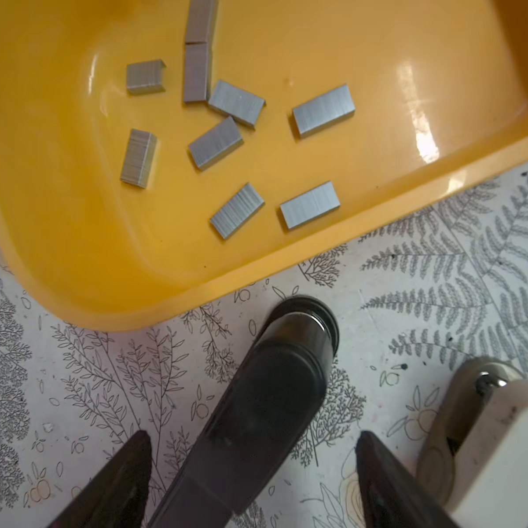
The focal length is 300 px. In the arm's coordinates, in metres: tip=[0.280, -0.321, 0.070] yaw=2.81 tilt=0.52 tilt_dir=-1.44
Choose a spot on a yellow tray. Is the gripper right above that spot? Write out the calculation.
Yellow tray: at (480, 81)
Where the gripper would land: (254, 444)
Error right in the picture ≈ 0.090 m
Error up in the picture ≈ 0.131 m
Picture right, in the arm's axes = (cos(yaw), sin(yaw)) = (cos(2.81), sin(2.81)) = (-0.946, 0.326)
Picture up, in the arm's axes = (-sin(yaw), cos(yaw)) = (-0.326, -0.946)
Move = error right × picture right + error up × picture up = 0.090 × (-0.946, 0.326) + 0.131 × (-0.326, -0.946) = (-0.128, -0.095) m
New position = tip + move = (0.280, -0.321) + (-0.128, -0.095) = (0.152, -0.416) m
Length of the move = √((-0.128)² + (-0.095)²) = 0.159 m
Lined up (within 0.02 m)? 0.159 ≥ 0.02, so no
